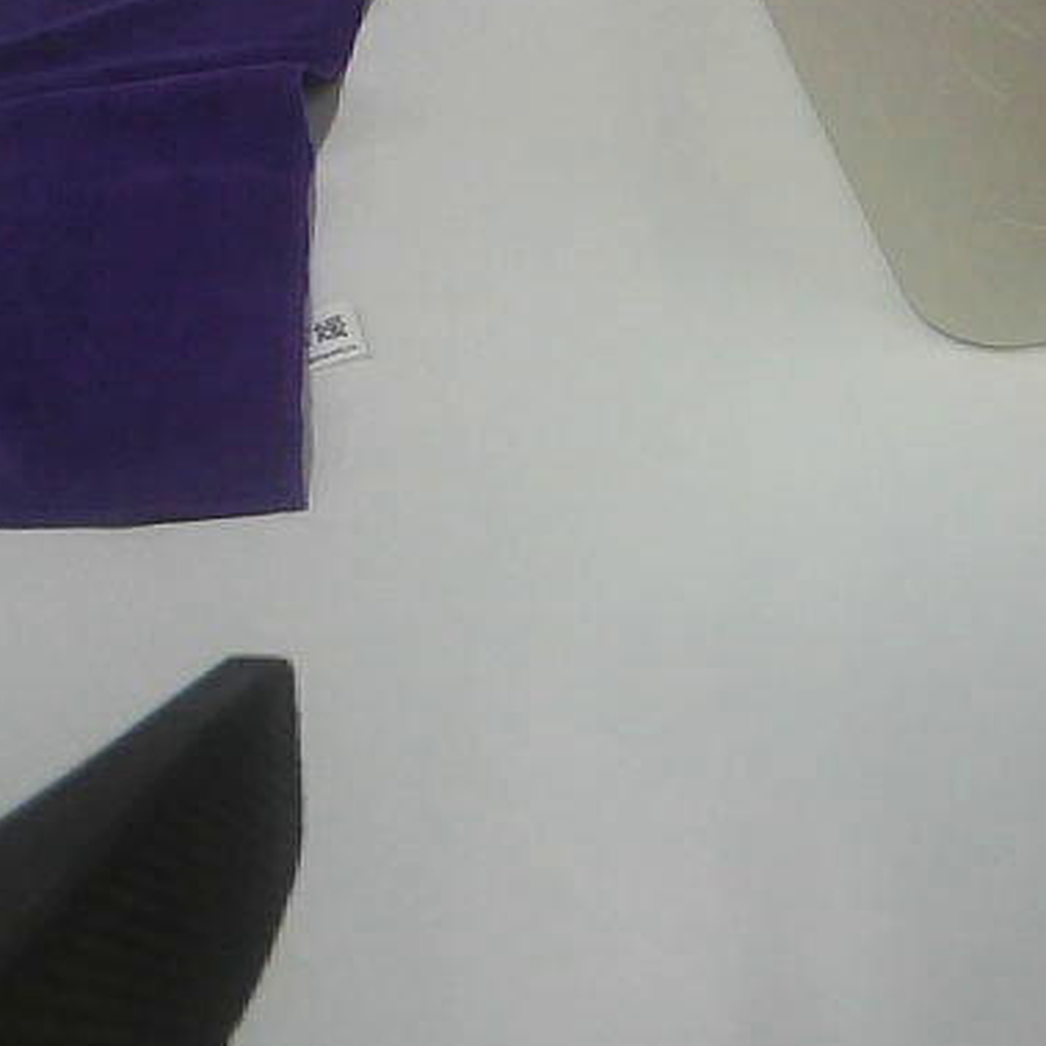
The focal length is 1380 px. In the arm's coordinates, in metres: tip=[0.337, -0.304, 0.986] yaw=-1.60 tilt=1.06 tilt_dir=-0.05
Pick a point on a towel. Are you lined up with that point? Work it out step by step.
Towel: pixel (56, 200)
Where the gripper would land, going straight down: below the image
Gap right in the image ~ -0.206 m
Gap up in the image ~ 0.307 m
Image right, in the arm's axes = (cos(yaw), sin(yaw)) = (cos(-1.60), sin(-1.60)) = (-0.029, -1.000)
Image up, in the arm's axes = (-sin(yaw), cos(yaw)) = (1.000, -0.029)
Move = gap right * image right + gap up * image up = -0.206 * (-0.029, -1.000) + 0.307 * (1.000, -0.029) = (0.313, 0.197) m
Target = tip + move = (0.337, -0.304) + (0.313, 0.197) = (0.650, -0.107) m
Distance to move = sqrt(0.313**2 + 0.197**2) = 0.370 m
Lined up (within 0.02 m)? 0.370 >= 0.02, so no
